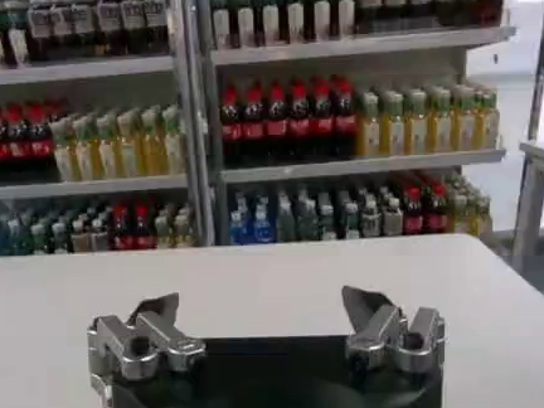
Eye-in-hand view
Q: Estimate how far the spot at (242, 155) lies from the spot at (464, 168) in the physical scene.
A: Approx. 101 cm
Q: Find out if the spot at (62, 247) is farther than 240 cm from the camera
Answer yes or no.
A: No
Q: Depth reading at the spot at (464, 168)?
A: Approx. 179 cm
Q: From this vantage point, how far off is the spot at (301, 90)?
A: Approx. 131 cm
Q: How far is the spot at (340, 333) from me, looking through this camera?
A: Approx. 42 cm
